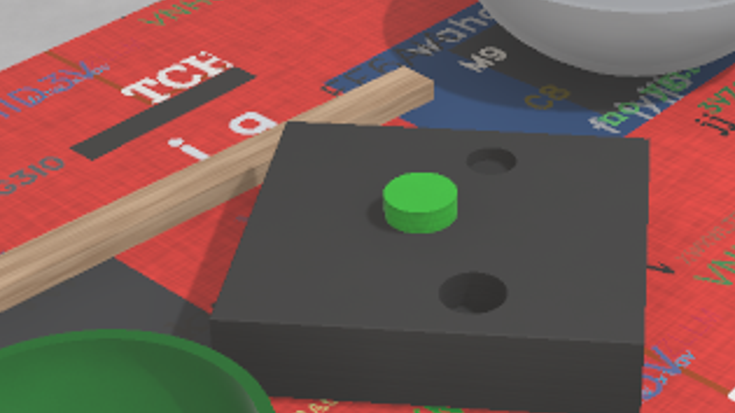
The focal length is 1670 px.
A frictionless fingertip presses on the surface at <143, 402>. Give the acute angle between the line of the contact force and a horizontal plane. ~47°
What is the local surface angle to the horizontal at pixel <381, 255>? ~0°
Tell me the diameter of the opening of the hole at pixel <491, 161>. ~1.6 cm
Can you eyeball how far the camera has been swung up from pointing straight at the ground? ~56°
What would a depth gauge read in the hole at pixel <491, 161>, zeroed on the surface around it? ~0.5 cm
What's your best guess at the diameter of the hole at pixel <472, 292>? ~1.9 cm
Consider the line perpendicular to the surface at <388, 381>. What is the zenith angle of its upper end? ~90°
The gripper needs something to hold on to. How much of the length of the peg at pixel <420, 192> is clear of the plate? ~0.7 cm
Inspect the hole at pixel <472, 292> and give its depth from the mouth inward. ~1.1 cm
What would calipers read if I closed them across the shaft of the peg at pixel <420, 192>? ~2.2 cm
